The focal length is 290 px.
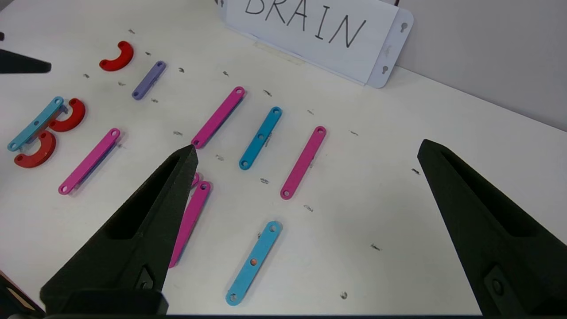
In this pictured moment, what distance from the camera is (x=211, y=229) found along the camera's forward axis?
1.355ft

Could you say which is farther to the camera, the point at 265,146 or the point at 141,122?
the point at 141,122

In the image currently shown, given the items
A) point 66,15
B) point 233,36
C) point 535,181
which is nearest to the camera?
point 535,181

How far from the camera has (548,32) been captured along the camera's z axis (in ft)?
1.103

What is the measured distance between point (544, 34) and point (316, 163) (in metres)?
0.316

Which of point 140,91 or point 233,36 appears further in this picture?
point 233,36

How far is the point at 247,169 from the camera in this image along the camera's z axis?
1.456 ft

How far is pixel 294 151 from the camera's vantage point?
44.9 cm

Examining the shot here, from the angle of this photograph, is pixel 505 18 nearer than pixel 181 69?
Yes

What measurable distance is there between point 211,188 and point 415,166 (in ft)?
1.003

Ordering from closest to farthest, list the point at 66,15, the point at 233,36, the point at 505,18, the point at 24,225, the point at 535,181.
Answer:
the point at 505,18 → the point at 535,181 → the point at 24,225 → the point at 233,36 → the point at 66,15

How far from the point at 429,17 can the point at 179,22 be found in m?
0.453

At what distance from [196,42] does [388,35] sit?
1.140ft

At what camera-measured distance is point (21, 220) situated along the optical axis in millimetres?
444

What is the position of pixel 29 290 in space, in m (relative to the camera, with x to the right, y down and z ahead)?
(-0.361, 0.181, 0.406)

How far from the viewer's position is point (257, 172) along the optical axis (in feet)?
1.446

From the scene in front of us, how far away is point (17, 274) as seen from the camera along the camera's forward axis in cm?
41.5

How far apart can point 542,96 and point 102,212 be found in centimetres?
66.3

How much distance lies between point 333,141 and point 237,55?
0.245 m

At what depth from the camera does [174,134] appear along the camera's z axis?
478 millimetres

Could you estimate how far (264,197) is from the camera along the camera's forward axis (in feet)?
1.393

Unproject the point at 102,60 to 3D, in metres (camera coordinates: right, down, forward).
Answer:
(-0.347, -0.194, 0.545)

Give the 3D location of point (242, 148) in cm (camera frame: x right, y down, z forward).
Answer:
(-6.8, -2.3, 45.8)
